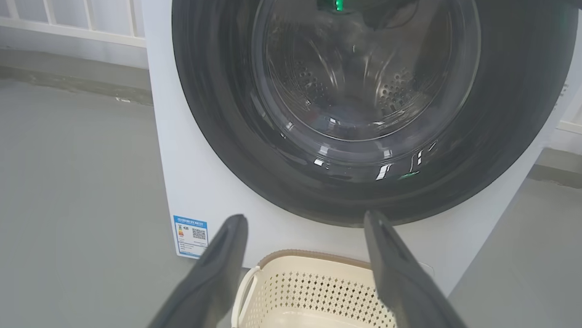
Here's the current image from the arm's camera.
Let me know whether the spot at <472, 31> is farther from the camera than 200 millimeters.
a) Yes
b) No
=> a) Yes
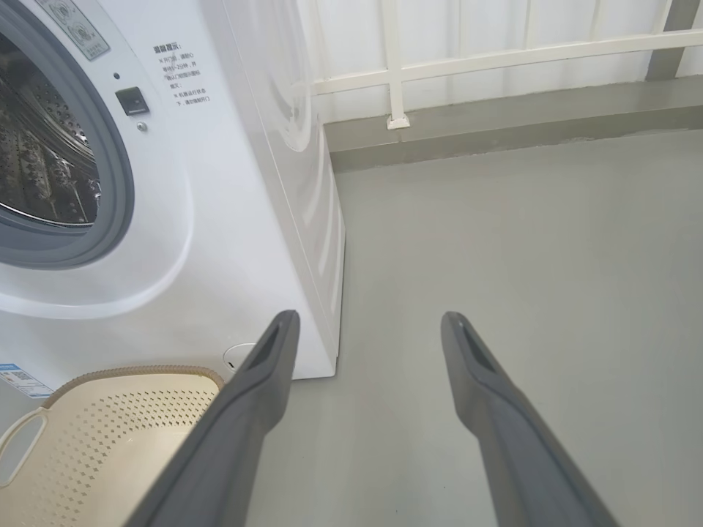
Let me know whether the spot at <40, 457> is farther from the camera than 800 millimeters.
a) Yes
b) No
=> b) No
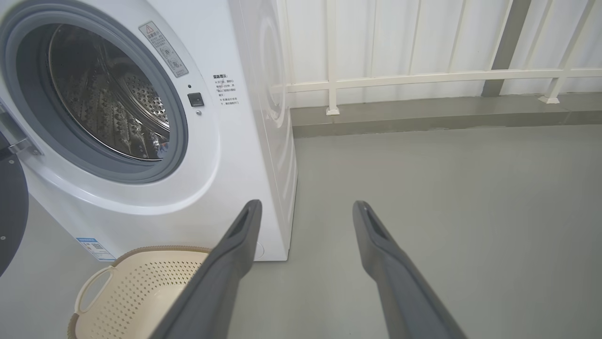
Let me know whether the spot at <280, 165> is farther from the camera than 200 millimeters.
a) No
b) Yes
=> b) Yes
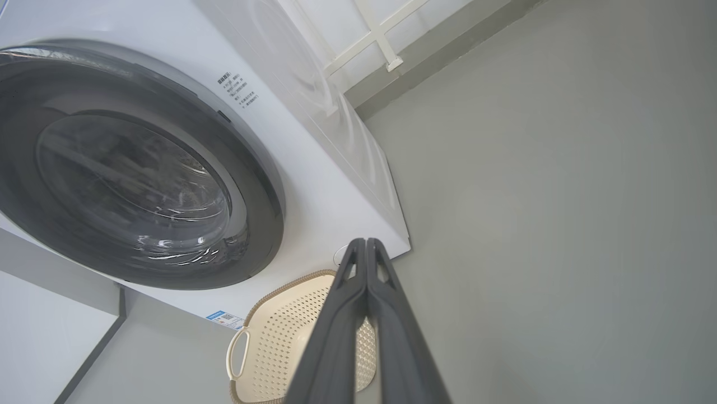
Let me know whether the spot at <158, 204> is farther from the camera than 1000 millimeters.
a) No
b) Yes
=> a) No
